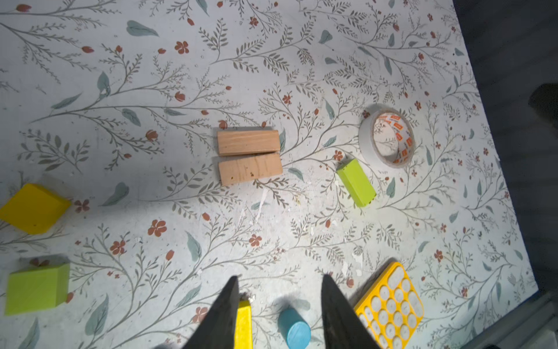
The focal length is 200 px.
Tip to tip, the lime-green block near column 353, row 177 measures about 6.1cm.
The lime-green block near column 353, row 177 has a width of 3.4cm.
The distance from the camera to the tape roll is 32.9cm.
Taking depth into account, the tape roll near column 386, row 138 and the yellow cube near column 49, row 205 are 41.9cm apart.
